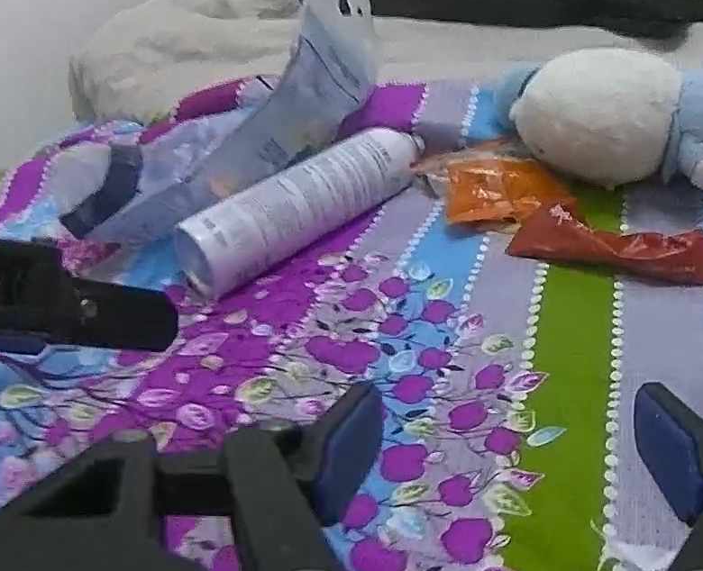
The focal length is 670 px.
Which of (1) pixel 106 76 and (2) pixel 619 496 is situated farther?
(1) pixel 106 76

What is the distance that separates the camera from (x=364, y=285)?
441 mm

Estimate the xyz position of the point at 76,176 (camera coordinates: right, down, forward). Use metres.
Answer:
(-0.211, -0.076, 0.471)

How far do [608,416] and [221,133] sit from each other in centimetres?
41.6

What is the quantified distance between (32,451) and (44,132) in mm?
1219

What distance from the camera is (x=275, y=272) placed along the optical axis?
0.476 metres

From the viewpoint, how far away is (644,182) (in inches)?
18.81

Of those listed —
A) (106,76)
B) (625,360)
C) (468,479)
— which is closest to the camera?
(468,479)

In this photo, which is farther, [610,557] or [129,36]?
[129,36]

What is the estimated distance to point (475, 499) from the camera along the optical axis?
27.6 centimetres

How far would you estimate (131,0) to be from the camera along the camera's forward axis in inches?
62.17

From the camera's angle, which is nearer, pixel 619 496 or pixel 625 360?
pixel 619 496

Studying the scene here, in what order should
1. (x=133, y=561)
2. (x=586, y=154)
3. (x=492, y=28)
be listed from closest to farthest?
(x=133, y=561) → (x=586, y=154) → (x=492, y=28)

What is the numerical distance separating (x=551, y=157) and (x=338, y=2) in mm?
219

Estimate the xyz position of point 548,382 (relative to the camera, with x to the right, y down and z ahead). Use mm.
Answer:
(100, 51, 332)

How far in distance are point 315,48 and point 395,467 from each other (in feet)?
1.065

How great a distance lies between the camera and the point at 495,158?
0.490 m

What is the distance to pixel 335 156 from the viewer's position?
0.506m

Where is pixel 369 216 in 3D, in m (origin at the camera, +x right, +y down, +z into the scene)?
(0.013, -0.054, 0.523)

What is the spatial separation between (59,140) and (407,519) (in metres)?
0.715

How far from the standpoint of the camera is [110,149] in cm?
49.1

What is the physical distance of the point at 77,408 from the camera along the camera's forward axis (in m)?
0.361

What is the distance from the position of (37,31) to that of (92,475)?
1495mm
